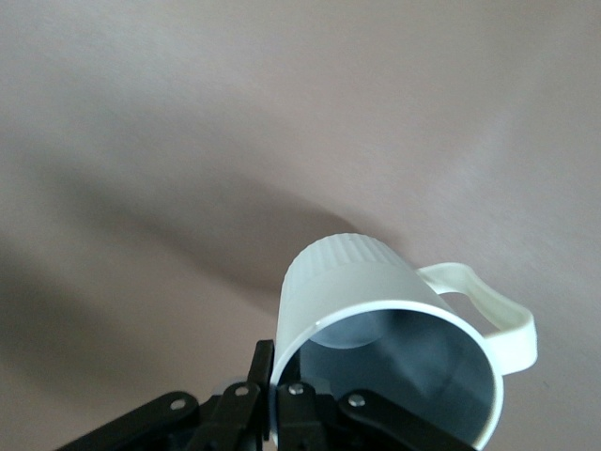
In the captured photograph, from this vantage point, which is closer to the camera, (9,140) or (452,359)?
(452,359)

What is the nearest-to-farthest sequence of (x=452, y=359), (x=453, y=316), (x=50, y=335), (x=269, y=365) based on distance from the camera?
1. (x=453, y=316)
2. (x=269, y=365)
3. (x=452, y=359)
4. (x=50, y=335)

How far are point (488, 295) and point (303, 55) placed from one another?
0.195m

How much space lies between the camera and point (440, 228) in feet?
0.863

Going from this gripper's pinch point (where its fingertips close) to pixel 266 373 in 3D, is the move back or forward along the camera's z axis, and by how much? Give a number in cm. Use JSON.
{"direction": "back", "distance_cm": 3.2}

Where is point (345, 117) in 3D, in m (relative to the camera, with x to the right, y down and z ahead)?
(0.030, -0.076, 0.254)

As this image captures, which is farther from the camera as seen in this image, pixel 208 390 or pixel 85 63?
pixel 208 390

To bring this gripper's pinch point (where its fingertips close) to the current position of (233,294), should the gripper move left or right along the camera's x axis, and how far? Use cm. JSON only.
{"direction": "left", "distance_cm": 4.2}

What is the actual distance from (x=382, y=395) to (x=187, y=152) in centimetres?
20.3

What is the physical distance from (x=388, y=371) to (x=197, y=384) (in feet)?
0.569

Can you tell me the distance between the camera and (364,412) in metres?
0.103

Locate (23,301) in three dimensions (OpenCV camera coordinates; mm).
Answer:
(-226, 60, 290)

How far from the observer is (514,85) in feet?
0.802

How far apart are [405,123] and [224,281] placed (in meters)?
0.175

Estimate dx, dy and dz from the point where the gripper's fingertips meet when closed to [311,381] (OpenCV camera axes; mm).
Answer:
(15, 13, 5)

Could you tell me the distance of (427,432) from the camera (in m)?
0.093

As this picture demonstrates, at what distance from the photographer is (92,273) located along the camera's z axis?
283mm

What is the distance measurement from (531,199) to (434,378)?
16.1 centimetres

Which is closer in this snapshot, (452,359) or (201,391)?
(452,359)

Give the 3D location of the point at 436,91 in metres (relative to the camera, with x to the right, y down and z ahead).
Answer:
(0.091, -0.093, 0.248)

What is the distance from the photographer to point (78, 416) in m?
0.305

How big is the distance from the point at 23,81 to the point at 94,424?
0.913 ft

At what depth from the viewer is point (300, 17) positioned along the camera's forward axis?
245 mm

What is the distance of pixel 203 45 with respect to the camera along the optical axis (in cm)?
25.2

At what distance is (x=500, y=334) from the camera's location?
5.92 inches

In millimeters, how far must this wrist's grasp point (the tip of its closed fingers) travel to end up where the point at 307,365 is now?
38

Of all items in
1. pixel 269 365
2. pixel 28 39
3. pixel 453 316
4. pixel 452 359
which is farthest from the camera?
pixel 28 39
